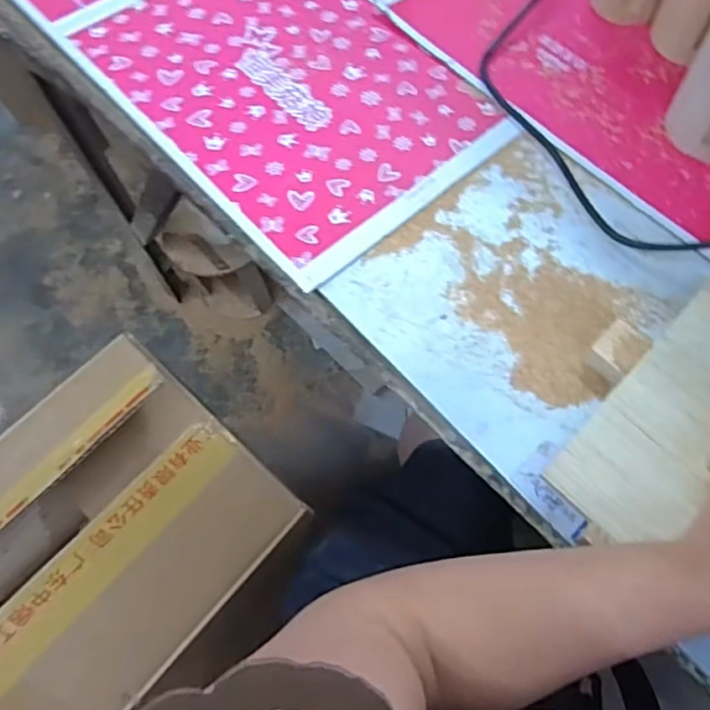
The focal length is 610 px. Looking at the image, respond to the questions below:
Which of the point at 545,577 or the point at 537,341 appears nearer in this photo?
the point at 545,577

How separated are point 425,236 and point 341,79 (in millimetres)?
199

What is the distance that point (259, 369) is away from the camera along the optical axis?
1.225 meters

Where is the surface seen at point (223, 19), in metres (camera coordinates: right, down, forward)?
(-0.131, -0.347, 0.620)

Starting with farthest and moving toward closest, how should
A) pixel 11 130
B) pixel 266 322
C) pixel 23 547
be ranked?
1. pixel 11 130
2. pixel 266 322
3. pixel 23 547

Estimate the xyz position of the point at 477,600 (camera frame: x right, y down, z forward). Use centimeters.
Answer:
(6.4, 12.1, 30.7)

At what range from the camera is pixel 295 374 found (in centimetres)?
119.4

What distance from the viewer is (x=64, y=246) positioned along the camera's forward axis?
1.354 meters

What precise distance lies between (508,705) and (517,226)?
1.160 ft

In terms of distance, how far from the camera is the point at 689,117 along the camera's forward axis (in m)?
0.500

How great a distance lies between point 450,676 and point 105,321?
3.832 feet

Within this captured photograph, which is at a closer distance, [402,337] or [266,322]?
[402,337]

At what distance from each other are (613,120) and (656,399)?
0.941 ft

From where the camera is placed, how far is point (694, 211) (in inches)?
19.29

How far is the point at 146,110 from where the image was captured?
0.573 metres

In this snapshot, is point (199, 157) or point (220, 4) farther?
point (220, 4)

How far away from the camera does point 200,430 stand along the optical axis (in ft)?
1.627

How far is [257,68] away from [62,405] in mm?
369

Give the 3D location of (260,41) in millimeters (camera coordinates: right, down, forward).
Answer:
(-91, -317, 603)

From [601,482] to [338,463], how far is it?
790mm

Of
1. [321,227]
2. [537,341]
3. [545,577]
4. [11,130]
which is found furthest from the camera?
[11,130]

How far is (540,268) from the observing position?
48.5cm

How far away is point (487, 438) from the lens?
0.437 meters
